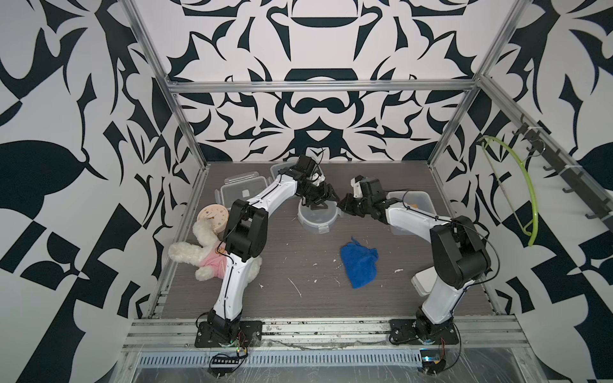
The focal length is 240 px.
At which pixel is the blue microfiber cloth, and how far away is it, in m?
(360, 260), 0.859 m
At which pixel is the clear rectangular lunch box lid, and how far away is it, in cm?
(232, 185), 113.0 cm
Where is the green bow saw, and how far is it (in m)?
(533, 238), 0.680 m
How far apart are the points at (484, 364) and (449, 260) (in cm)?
48.2
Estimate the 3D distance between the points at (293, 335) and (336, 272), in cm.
24.8
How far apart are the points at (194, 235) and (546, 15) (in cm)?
129.9
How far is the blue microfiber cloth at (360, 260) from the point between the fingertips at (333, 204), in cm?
22.7
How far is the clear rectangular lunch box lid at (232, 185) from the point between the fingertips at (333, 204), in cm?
49.8
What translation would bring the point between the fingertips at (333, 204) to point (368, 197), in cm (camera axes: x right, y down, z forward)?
8.8, -3.5, -18.4
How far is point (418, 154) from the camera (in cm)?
123.7
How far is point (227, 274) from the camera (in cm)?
61.4
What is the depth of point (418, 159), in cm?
126.9
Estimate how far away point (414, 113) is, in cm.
106.9
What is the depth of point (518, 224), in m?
0.733
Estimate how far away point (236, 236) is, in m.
0.587
